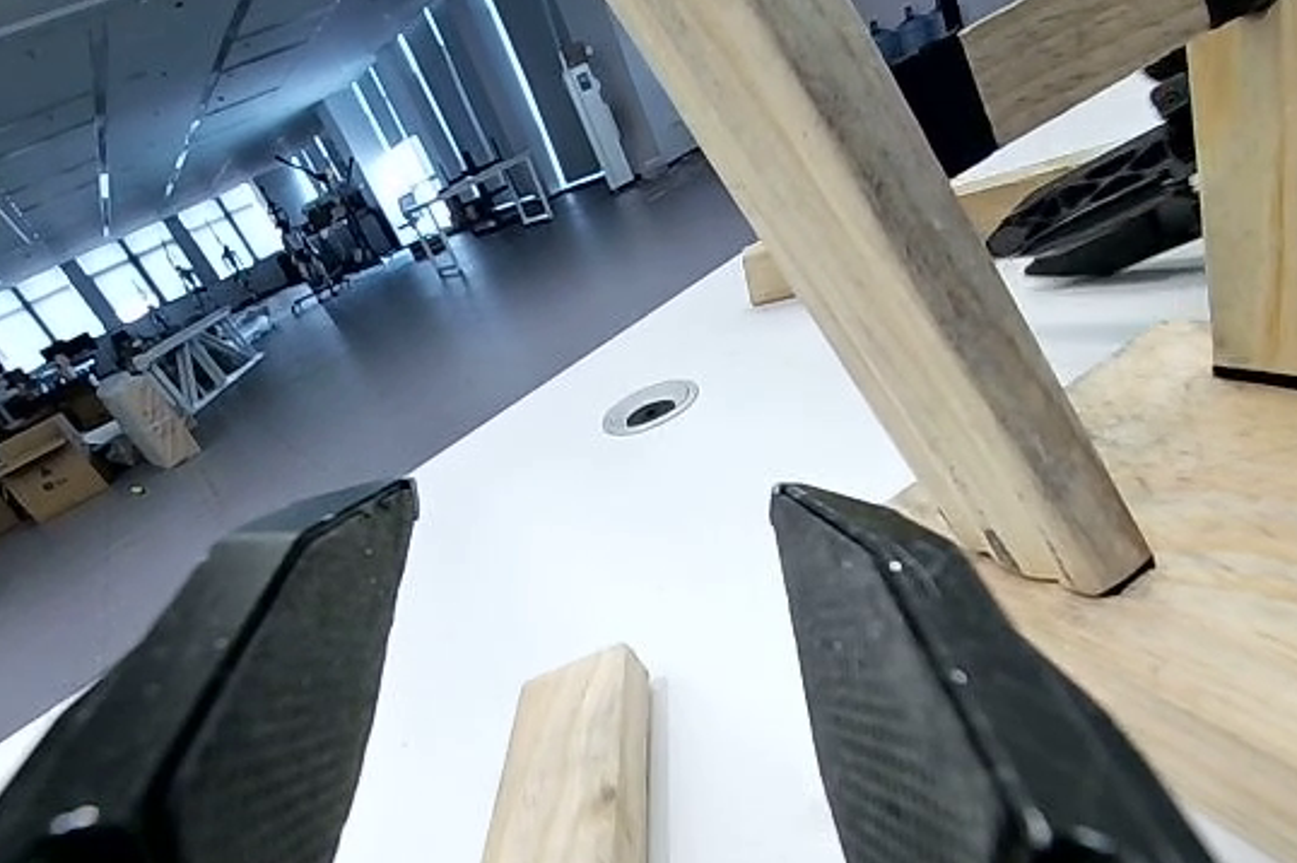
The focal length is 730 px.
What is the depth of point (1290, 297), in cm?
17.0
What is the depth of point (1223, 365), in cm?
19.1
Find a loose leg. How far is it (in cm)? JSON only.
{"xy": [560, 840], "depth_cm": 16.7}
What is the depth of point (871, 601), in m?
0.066
